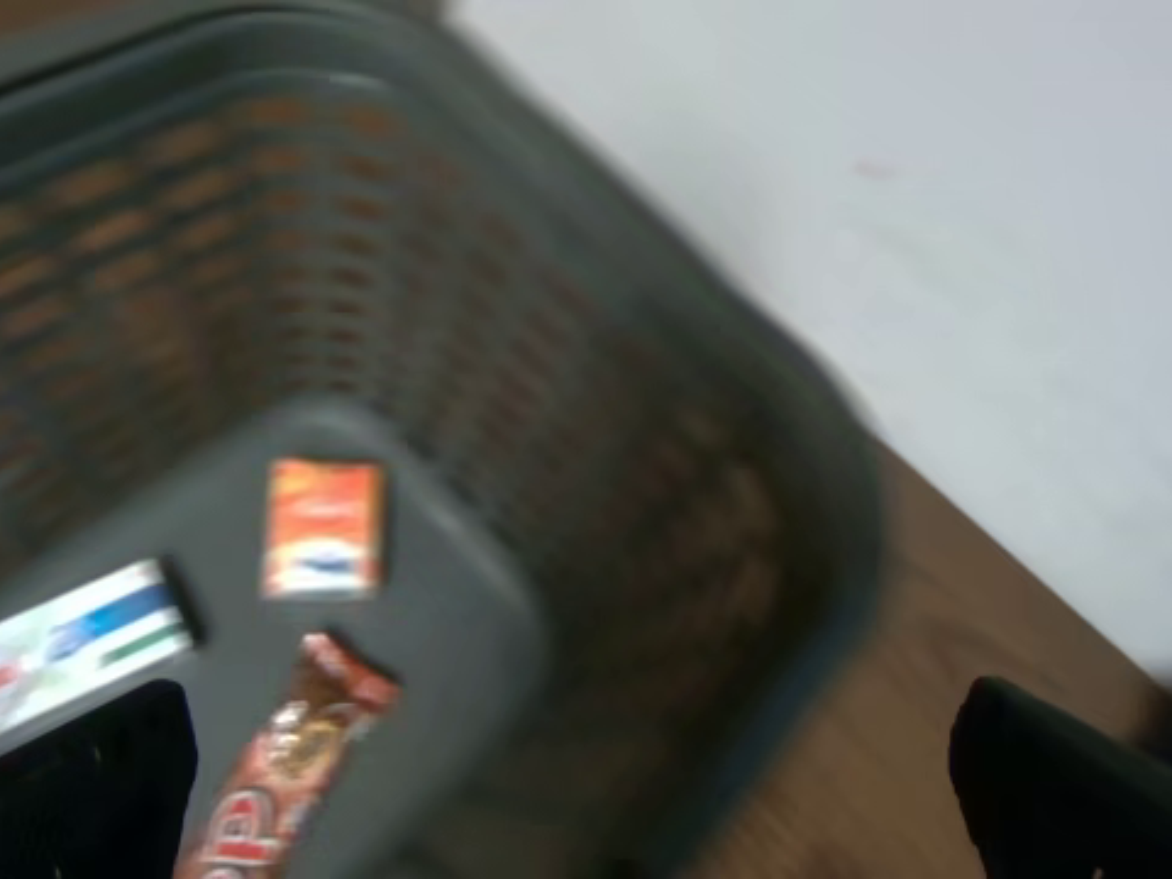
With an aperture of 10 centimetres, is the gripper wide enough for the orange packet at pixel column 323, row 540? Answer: yep
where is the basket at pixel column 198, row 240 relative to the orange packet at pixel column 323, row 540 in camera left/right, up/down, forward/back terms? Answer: 2 centimetres to the left, 14 centimetres up and 10 centimetres back
